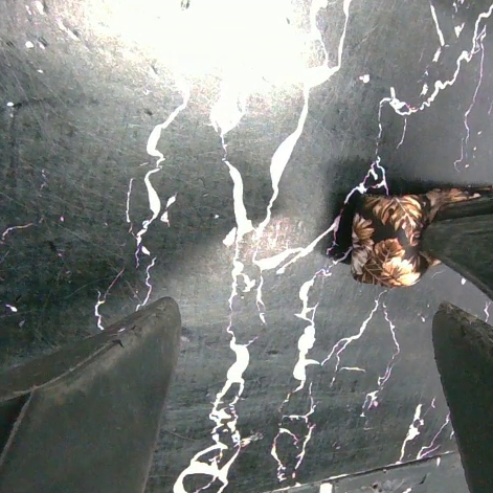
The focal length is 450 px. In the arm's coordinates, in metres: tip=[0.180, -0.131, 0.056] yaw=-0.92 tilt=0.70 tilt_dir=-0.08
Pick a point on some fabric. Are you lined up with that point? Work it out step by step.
Fabric: at (393, 217)
Going straight down, the gripper lands at: (252, 264)
Error right in the picture ≈ 0.051 m
Error up in the picture ≈ 0.019 m
Picture right, in the arm's axes = (cos(yaw), sin(yaw)) = (cos(-0.92), sin(-0.92)) = (0.606, -0.796)
Picture up, in the arm's axes = (-sin(yaw), cos(yaw)) = (0.796, 0.606)
Move = error right × picture right + error up × picture up = 0.051 × (0.606, -0.796) + 0.019 × (0.796, 0.606) = (0.046, -0.029) m
Goal = tip + move = (0.180, -0.131) + (0.046, -0.029) = (0.226, -0.160) m
Length of the move = √(0.046² + (-0.029)²) = 0.054 m
Lined up (within 0.02 m)? 0.054 ≥ 0.02, so no
